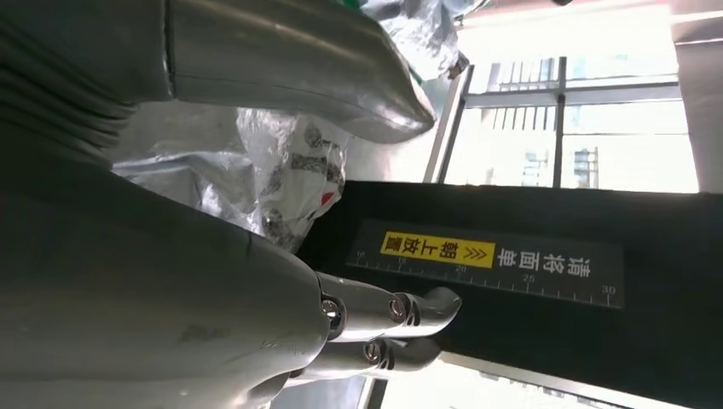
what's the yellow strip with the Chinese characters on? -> on the black panel
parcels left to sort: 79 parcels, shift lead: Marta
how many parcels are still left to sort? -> There are 79 parcels left to sort.
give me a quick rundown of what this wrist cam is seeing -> A grey robot hand fills the left side, with crinkled clear and white plastic packaging behind its thumb. To the right is a black panel with a printed scale and Chinese text, partly on yellow. Bright windows show at the upper right.
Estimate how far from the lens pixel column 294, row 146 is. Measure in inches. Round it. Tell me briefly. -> Roughly 10 inches.
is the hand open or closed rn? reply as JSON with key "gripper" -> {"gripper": "open"}
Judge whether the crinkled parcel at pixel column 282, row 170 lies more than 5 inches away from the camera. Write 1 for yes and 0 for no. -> 1
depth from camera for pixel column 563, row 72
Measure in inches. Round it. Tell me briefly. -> Pixel column 563, row 72 sits about 126 inches away.
